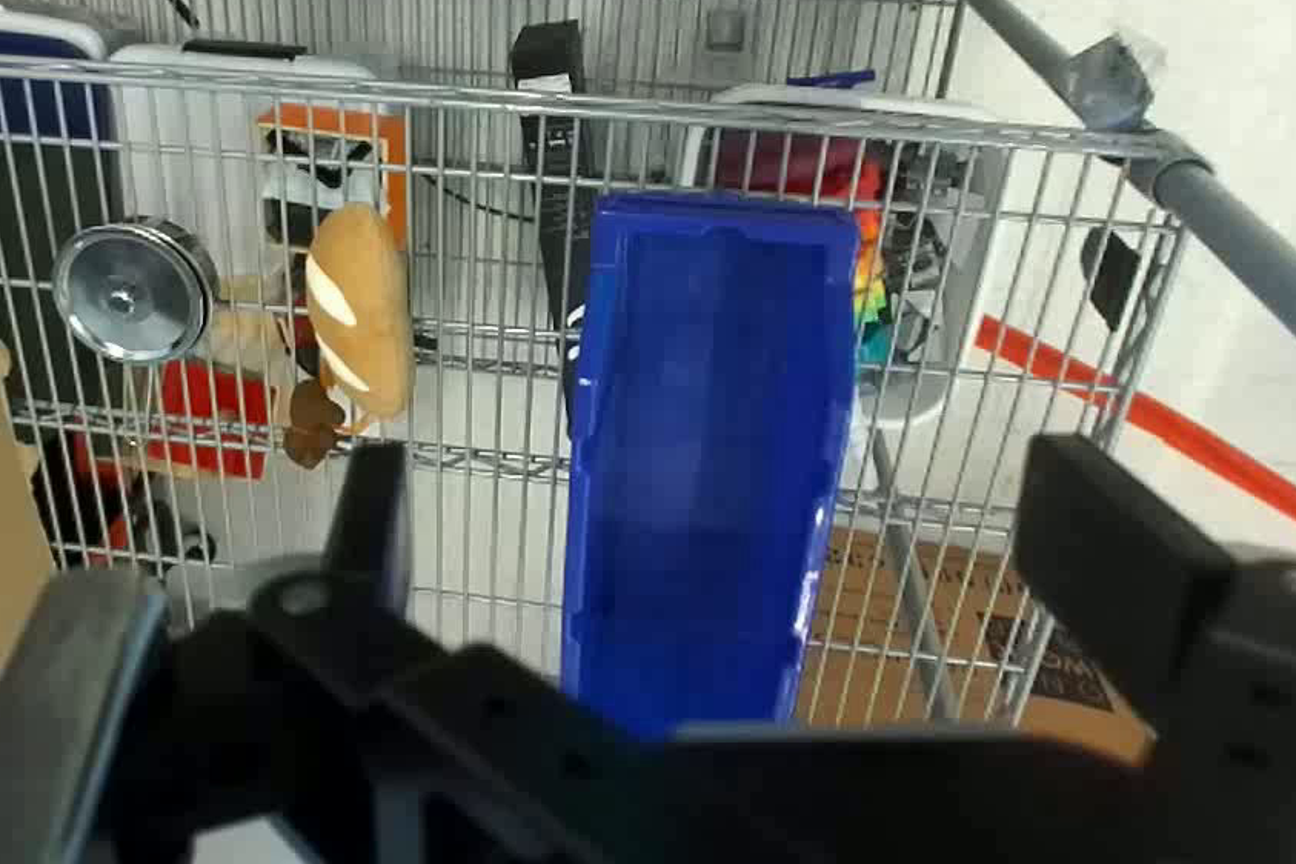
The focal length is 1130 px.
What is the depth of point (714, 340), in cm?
67.6
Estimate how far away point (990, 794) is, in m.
0.09
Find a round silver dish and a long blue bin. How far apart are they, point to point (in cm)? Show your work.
Round silver dish: at (134, 289), depth ≈ 70.9 cm
Long blue bin: at (718, 452), depth ≈ 71.1 cm
Offset in the image plane ≈ 38.2 cm
Depth offset = 71.1 - 70.9 = 0.2 cm
Total distance = sqrt(offset in the image plane^2 + depth offset^2) = sqrt(38.2^2 + 0.2^2) = 38.2 cm
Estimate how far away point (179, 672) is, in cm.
11.1
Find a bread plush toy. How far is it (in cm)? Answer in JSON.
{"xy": [362, 308], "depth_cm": 65.2}
